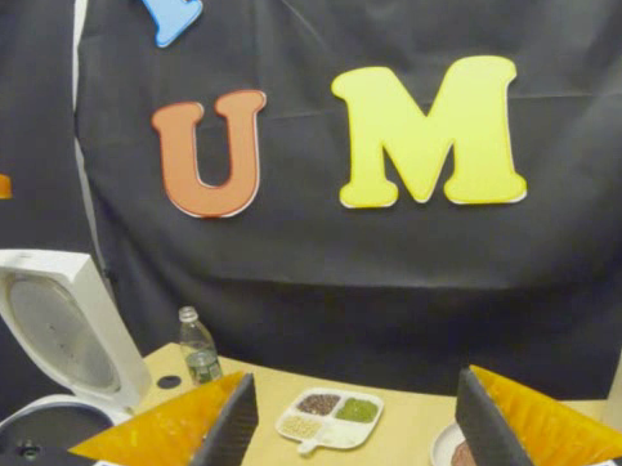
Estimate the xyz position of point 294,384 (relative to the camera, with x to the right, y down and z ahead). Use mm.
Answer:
(-38, 338, 770)

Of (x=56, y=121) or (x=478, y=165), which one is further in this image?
(x=56, y=121)

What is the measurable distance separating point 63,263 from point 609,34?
3.028 ft

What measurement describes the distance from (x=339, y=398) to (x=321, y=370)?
0.705ft

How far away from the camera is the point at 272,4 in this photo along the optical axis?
0.781m

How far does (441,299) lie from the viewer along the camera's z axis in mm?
746

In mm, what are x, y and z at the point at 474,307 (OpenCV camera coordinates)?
(303, 160, 722)

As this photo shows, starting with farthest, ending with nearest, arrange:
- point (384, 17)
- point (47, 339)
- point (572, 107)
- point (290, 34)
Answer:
point (290, 34) → point (384, 17) → point (572, 107) → point (47, 339)

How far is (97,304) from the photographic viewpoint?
1.271 ft

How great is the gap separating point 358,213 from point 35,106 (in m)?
0.925

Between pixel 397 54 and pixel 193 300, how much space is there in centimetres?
78.6

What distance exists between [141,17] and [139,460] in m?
1.153

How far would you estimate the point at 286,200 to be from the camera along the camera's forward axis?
0.858 meters

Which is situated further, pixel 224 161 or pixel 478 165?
pixel 224 161

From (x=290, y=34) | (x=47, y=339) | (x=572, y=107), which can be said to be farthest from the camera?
(x=290, y=34)

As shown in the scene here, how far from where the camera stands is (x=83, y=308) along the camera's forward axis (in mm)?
372

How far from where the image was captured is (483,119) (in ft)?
2.205

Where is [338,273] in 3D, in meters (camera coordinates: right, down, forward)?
(0.053, 0.092, 0.826)

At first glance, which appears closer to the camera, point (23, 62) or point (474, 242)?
point (474, 242)

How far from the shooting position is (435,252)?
2.443 ft

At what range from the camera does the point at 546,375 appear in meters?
0.684

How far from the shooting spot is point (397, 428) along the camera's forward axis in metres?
0.589

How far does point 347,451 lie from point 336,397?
144 mm
